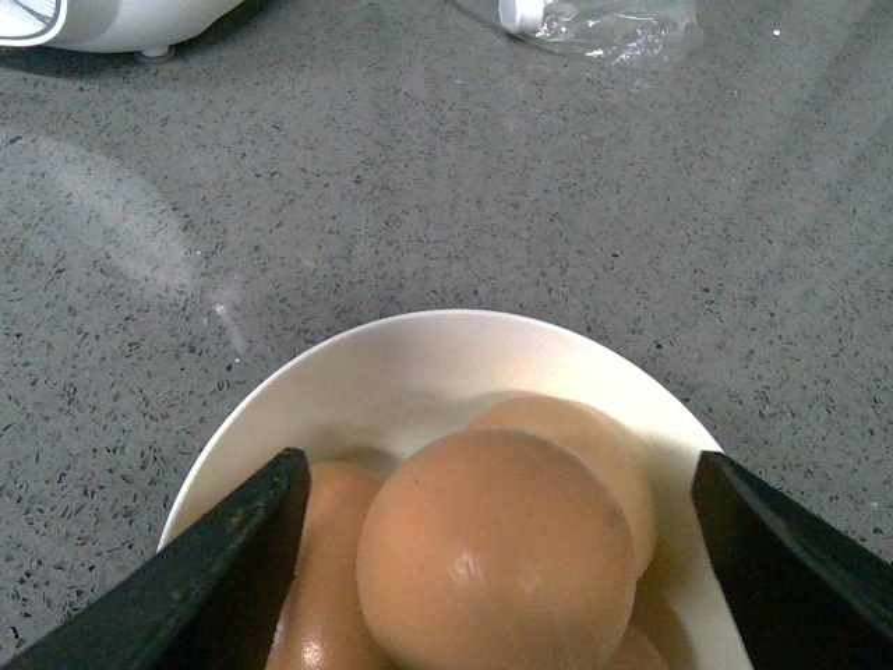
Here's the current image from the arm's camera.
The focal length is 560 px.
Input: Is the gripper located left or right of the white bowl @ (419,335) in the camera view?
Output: right
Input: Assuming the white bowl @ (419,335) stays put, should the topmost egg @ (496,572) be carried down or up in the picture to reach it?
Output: up
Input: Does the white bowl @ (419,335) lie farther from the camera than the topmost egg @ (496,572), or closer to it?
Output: farther
